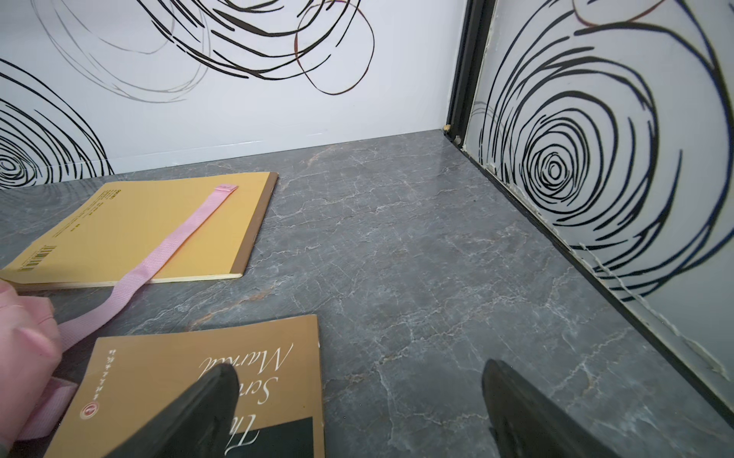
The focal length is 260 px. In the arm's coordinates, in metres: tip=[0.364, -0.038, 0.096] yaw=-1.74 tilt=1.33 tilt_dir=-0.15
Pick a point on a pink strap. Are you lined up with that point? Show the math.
Pink strap: pixel (77, 328)
Going straight down, the gripper lands at: (366, 440)
Offset right in the picture ≈ -0.241 m
Offset up in the picture ≈ 0.074 m
Picture right, in the arm's axes = (cos(yaw), sin(yaw)) = (cos(-1.74), sin(-1.74)) = (-0.168, -0.986)
Picture up, in the arm's axes = (-sin(yaw), cos(yaw)) = (0.986, -0.168)
Move = offset right * picture right + offset up * picture up = -0.241 * (-0.168, -0.986) + 0.074 * (0.986, -0.168) = (0.113, 0.225) m
New position = tip + move = (0.364, -0.038) + (0.113, 0.225) = (0.477, 0.187) m
Distance to move = sqrt(0.113^2 + 0.225^2) = 0.252 m
Lined up (within 0.02 m)? 0.252 >= 0.02, so no
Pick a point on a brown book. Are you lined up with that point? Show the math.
Brown book: pixel (141, 369)
Going straight down, the gripper lands at: (366, 440)
Offset right in the picture ≈ -0.147 m
Offset up in the picture ≈ 0.033 m
Picture right, in the arm's axes = (cos(yaw), sin(yaw)) = (cos(-1.74), sin(-1.74)) = (-0.168, -0.986)
Picture up, in the arm's axes = (-sin(yaw), cos(yaw)) = (0.986, -0.168)
Move = offset right * picture right + offset up * picture up = -0.147 * (-0.168, -0.986) + 0.033 * (0.986, -0.168) = (0.057, 0.139) m
New position = tip + move = (0.364, -0.038) + (0.057, 0.139) = (0.421, 0.101) m
Distance to move = sqrt(0.057^2 + 0.139^2) = 0.150 m
Lined up (within 0.02 m)? 0.150 >= 0.02, so no
